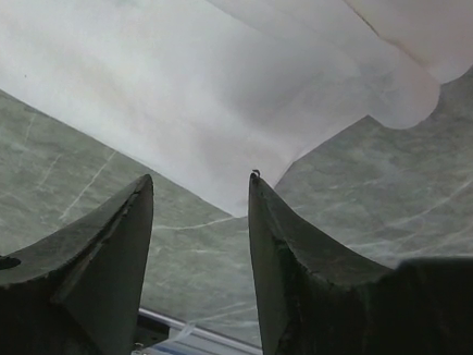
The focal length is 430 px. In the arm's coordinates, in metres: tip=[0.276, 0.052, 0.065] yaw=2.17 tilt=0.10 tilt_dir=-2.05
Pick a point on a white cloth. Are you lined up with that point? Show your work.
White cloth: pixel (185, 17)
Going straight down, the gripper lands at: (209, 88)
Gap right in the picture ≈ -0.008 m
Gap up in the picture ≈ 0.034 m
Picture right, in the arm's axes = (cos(yaw), sin(yaw)) = (cos(2.17), sin(2.17)) = (-0.564, 0.826)
Picture up, in the arm's axes = (-sin(yaw), cos(yaw)) = (-0.826, -0.564)
Move = gap right · picture right + gap up · picture up = -0.008 · (-0.564, 0.826) + 0.034 · (-0.826, -0.564) = (-0.024, -0.026) m
Target = tip + move = (0.276, 0.052) + (-0.024, -0.026) = (0.252, 0.026) m
Distance to move = √((-0.024)² + (-0.026)²) = 0.035 m
Lined up (within 0.02 m)? 0.035 ≥ 0.02, so no
